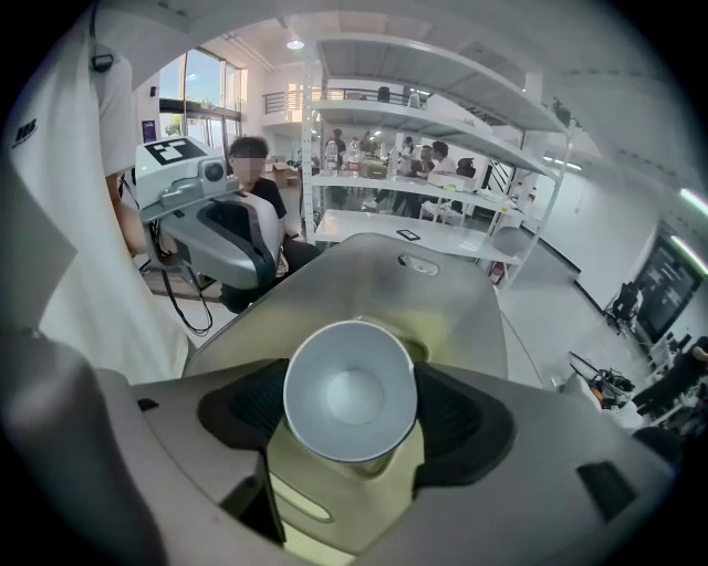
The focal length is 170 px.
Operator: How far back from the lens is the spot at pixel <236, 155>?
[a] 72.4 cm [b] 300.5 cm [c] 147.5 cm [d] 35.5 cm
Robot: a
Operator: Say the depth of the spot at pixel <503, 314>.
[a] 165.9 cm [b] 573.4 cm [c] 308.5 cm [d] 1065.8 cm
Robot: a
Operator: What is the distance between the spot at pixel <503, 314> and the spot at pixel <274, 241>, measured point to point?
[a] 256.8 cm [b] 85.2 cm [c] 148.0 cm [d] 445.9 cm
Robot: a
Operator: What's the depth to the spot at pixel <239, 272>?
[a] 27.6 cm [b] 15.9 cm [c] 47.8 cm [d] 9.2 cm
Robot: d
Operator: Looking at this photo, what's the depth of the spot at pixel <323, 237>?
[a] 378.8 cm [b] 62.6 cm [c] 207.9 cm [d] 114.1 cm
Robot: d
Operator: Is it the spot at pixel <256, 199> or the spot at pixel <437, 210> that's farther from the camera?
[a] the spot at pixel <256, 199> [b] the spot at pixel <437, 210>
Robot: b
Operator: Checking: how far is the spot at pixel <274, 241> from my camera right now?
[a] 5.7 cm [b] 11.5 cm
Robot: b
